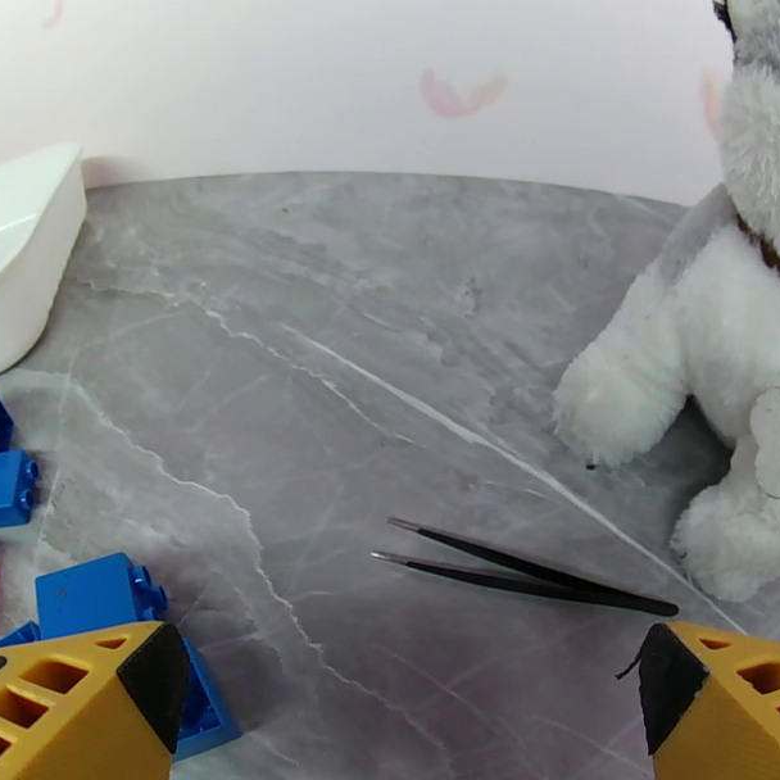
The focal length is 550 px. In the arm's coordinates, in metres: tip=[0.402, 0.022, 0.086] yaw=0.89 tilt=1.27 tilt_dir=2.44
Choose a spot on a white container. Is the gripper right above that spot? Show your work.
White container: at (8, 277)
Where the gripper would land: (406, 729)
Offset right in the picture ≈ -0.212 m
Offset up in the picture ≈ 0.170 m
Picture right, in the arm's axes = (cos(yaw), sin(yaw)) = (cos(0.89), sin(0.89)) = (0.629, 0.777)
Picture up, in the arm's axes = (-sin(yaw), cos(yaw)) = (-0.777, 0.629)
Move = offset right * picture right + offset up * picture up = -0.212 * (0.629, 0.777) + 0.170 * (-0.777, 0.629) = (-0.265, -0.058) m
Target = tip + move = (0.402, 0.022) + (-0.265, -0.058) = (0.137, -0.036) m
Length of the move = sqrt((-0.265)^2 + (-0.058)^2) = 0.271 m
Lined up (within 0.02 m)? 0.271 >= 0.02, so no
